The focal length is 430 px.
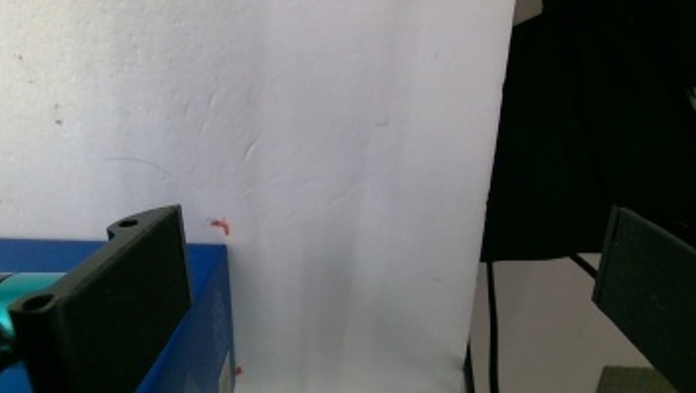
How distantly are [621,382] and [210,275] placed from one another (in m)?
1.498

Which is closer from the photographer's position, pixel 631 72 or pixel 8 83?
pixel 8 83

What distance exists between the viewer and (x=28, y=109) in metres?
0.212

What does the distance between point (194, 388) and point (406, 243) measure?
5.10 inches

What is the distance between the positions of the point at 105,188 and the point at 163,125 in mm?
47

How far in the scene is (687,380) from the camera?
0.243 feet

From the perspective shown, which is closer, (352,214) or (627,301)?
(627,301)

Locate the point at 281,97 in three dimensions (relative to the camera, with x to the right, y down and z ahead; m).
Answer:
(-0.033, -0.049, 0.217)

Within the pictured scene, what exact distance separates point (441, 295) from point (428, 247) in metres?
0.033

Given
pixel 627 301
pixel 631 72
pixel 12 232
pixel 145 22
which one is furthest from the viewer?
pixel 631 72

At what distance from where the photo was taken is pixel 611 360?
1237 millimetres

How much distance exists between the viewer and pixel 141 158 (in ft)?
0.727

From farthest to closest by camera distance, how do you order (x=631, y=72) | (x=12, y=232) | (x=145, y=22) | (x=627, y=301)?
(x=631, y=72), (x=12, y=232), (x=145, y=22), (x=627, y=301)

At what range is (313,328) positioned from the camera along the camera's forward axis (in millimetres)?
257

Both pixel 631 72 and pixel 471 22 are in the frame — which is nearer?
pixel 471 22

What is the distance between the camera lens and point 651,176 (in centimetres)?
28.8

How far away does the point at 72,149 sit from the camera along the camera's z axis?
0.218 meters

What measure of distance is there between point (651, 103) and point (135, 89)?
308 millimetres

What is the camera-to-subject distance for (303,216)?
236mm

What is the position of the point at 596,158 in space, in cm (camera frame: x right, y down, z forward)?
(17.3, -2.6, 29.7)

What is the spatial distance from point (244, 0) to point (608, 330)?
4.449ft

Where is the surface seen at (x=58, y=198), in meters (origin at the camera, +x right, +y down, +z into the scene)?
(-0.151, 0.001, 0.225)

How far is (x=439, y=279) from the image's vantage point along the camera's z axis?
0.827ft
